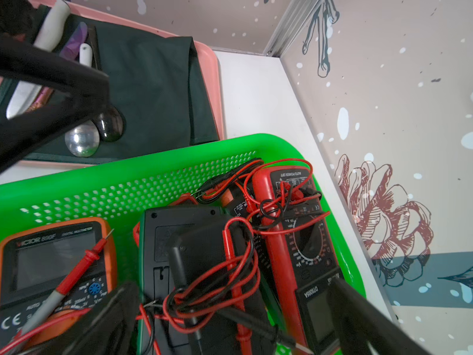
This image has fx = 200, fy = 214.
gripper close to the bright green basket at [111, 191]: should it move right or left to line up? left
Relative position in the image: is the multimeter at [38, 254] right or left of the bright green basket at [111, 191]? left
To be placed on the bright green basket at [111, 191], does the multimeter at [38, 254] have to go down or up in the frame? up
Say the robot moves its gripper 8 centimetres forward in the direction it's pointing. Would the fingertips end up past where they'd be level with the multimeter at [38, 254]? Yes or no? yes
